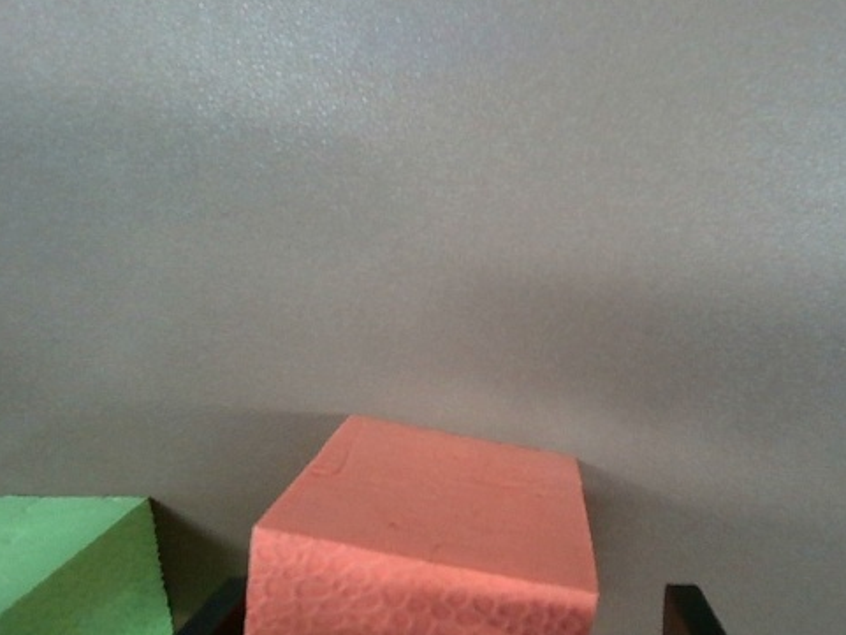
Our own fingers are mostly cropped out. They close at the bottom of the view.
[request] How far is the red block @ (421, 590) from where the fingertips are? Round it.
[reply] 0.05 m.
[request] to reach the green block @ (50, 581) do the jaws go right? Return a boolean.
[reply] False
